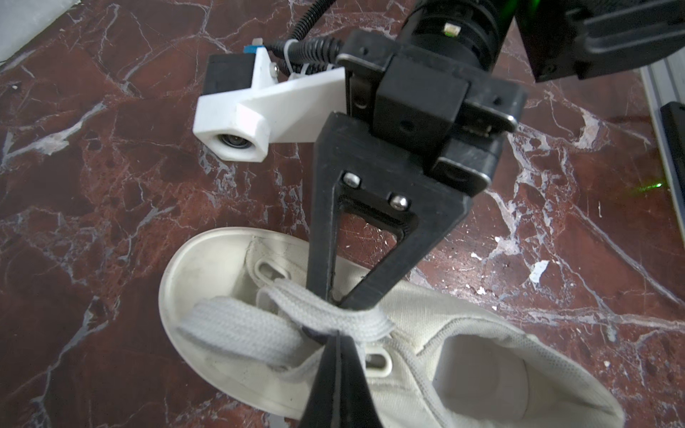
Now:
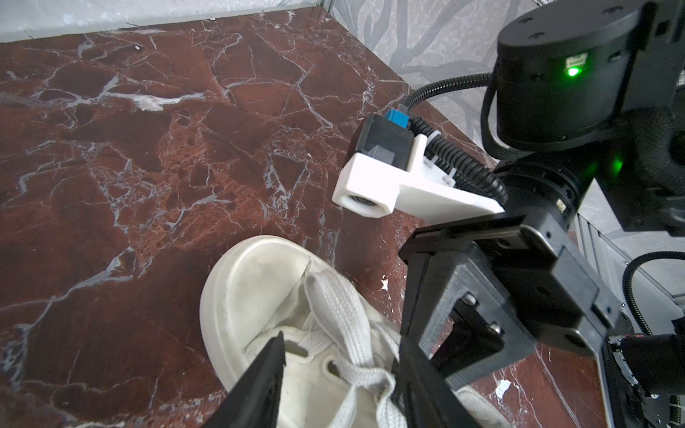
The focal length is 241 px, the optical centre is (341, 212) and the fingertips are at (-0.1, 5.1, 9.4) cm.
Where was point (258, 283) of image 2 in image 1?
[196, 292]
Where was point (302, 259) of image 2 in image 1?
[239, 244]
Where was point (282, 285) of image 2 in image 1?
[222, 283]
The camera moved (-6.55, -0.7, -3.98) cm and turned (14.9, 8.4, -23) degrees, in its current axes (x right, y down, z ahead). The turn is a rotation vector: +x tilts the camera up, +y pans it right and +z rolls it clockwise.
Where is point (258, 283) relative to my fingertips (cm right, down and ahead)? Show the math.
Same point in image 1: (196, 292)
Lens distortion: small
Corrected for the turn = (196, 292) rotated by (-14.9, -8.4, 23) degrees = (85, 293)
Disparity in x = 85 − 258 = -173 px
Pixels from centre = 85 − 341 = -256 px
Depth = (focal length × move right − pixels from centre × move ahead) / disparity = (241 × (-6.55) − (-256) × (-3.98)) / (-173) = (-1578.55 − 1018.88) / (-173) = -2597.43 / (-173) = 15.0 cm
Right of the camera ≈ -5.1 cm
Down from the camera ≈ 4.1 cm
From the fingertips = (right, down, depth) − fingertips = (-5.1, 4.1, 15.0) − (-0.1, 5.1, 9.4) = (-5.0, -1.0, 5.6) cm
Would closing now pinch that exact spot? no
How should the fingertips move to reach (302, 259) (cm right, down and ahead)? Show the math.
Same point in image 1: (239, 244)
Lens distortion: small
Corrected for the turn = (239, 244) rotated by (-14.9, -8.4, 23) degrees = (170, 258)
Disparity in x = 170 − 302 = -132 px
Pixels from centre = 170 − 341 = -171 px
Depth = (focal length × move right − pixels from centre × move ahead) / disparity = (241 × (-6.55) − (-171) × (-3.98)) / (-132) = (-1578.55 − 680.58) / (-132) = -2259.13 / (-132) = 17.1 cm
Right of the camera ≈ -2.8 cm
Down from the camera ≈ 3.1 cm
From the fingertips = (right, down, depth) − fingertips = (-2.8, 3.1, 17.1) − (-0.1, 5.1, 9.4) = (-2.7, -2.0, 7.7) cm
Would closing now pinch that exact spot? no
